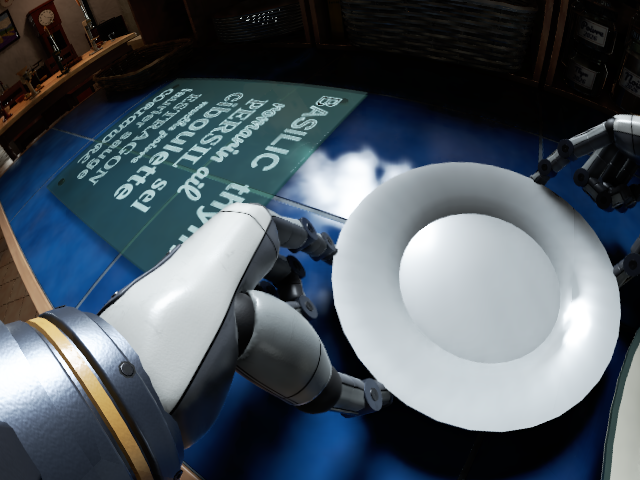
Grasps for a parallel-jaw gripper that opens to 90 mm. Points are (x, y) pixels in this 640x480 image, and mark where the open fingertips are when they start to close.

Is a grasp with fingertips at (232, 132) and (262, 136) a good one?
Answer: No

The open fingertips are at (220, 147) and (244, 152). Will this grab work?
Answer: Yes

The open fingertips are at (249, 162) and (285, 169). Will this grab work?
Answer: Yes

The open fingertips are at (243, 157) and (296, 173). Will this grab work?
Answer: Yes

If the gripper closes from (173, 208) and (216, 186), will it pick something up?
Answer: Yes

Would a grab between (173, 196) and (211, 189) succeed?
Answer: Yes

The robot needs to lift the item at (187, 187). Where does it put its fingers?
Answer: [[165, 192], [226, 181]]

